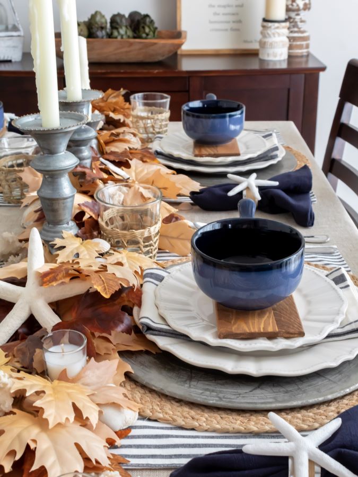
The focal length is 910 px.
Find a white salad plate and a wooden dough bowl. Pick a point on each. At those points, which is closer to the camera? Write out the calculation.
White salad plate: pixel (203, 317), depth ≈ 110.8 cm
Wooden dough bowl: pixel (130, 47), depth ≈ 301.3 cm
Depths: 110.8 < 301.3
Answer: white salad plate
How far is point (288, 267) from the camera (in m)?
1.07
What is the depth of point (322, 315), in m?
1.10
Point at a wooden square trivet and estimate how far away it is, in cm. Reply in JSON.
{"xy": [260, 321], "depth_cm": 108.2}
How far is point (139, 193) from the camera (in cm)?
135.2
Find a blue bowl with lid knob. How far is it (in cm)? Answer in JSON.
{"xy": [247, 260], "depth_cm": 117.1}
